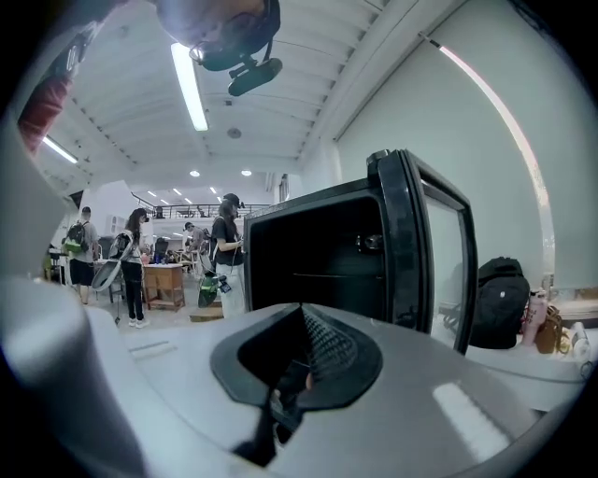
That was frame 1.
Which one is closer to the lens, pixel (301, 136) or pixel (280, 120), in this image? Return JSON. {"answer": "pixel (280, 120)"}
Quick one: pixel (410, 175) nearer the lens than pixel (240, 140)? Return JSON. {"answer": true}
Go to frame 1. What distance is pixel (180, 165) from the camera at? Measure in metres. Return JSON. {"answer_m": 2.23}
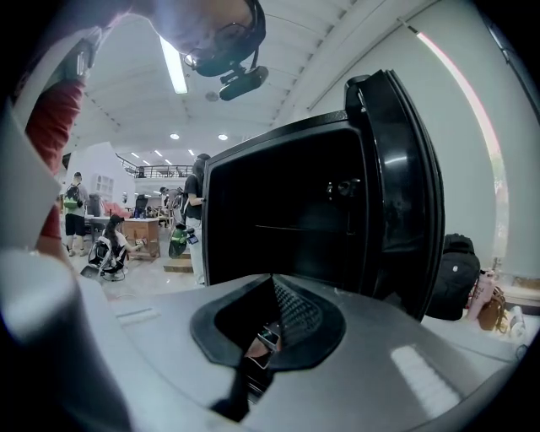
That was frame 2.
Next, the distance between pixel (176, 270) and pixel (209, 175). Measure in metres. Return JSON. {"answer_m": 2.08}
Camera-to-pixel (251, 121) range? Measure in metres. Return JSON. {"answer_m": 2.44}
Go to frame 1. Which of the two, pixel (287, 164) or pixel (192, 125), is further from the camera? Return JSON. {"answer": "pixel (287, 164)"}
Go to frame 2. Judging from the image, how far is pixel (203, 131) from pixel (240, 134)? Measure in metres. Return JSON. {"answer_m": 0.82}
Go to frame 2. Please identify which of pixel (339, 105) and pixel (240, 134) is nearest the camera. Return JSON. {"answer": "pixel (339, 105)"}
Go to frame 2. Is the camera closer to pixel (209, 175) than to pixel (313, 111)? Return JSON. {"answer": true}
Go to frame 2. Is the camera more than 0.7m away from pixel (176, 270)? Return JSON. {"answer": true}
